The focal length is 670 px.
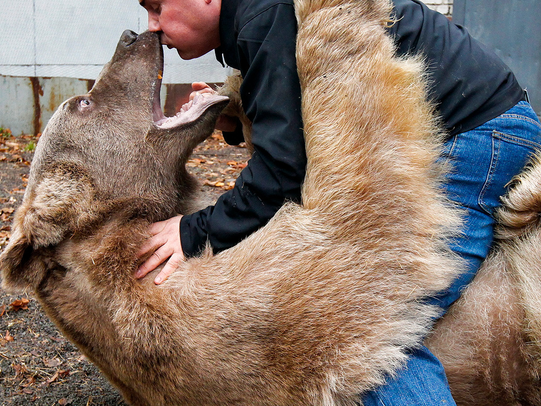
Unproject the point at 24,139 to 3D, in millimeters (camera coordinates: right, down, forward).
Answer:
(-3500, -908, 9960)

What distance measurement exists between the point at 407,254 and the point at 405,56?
81 centimetres

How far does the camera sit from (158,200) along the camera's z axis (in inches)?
121

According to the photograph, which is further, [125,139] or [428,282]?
[125,139]

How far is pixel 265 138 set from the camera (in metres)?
2.63

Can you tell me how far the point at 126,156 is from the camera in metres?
3.08

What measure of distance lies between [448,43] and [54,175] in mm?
1788

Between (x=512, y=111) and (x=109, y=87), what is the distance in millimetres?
1837

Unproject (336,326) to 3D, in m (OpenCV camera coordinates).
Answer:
(0.24, 0.45, 2.45)

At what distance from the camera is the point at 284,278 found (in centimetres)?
250

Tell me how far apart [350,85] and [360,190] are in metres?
0.40

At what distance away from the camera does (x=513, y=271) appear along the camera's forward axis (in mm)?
2672

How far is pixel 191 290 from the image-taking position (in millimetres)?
2632

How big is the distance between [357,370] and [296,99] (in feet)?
3.46

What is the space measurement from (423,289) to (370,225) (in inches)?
12.2

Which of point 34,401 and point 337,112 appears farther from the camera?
point 34,401

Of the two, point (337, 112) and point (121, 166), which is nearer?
point (337, 112)

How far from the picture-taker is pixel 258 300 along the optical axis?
2.50m

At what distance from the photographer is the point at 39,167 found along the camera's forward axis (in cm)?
308

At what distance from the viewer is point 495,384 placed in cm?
252

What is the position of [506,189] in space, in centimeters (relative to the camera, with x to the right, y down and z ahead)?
(100, -6, 278)
